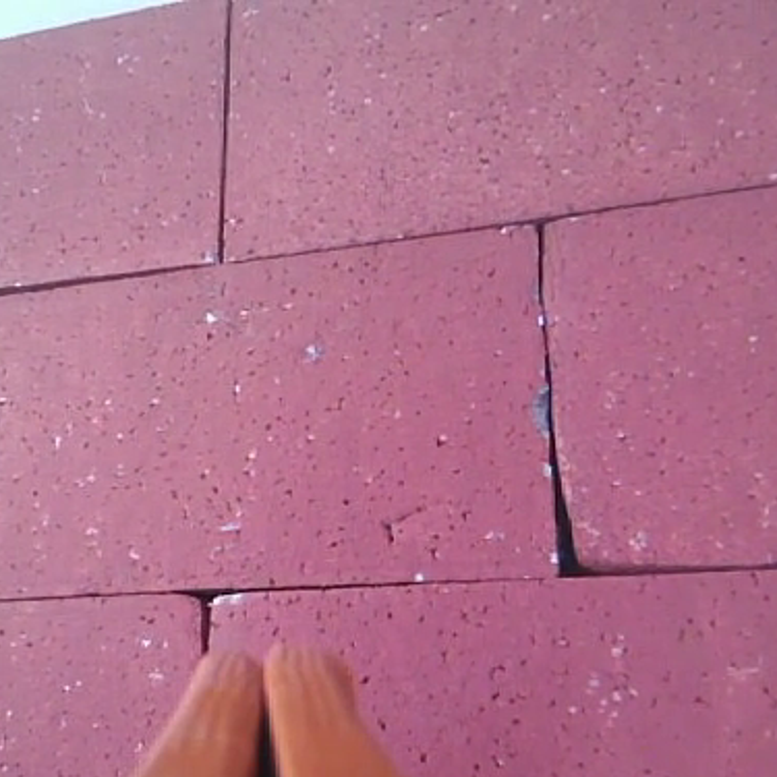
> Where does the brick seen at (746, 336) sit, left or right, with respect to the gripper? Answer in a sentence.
For the brick seen at (746, 336), it's right.
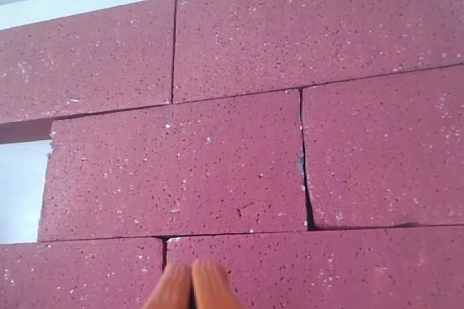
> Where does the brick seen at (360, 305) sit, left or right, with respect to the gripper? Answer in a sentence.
For the brick seen at (360, 305), it's right.
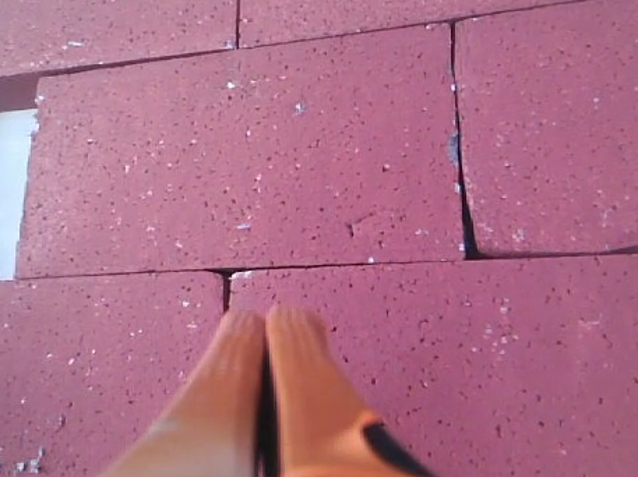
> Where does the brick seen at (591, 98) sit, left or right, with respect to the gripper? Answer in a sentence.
For the brick seen at (591, 98), it's right.
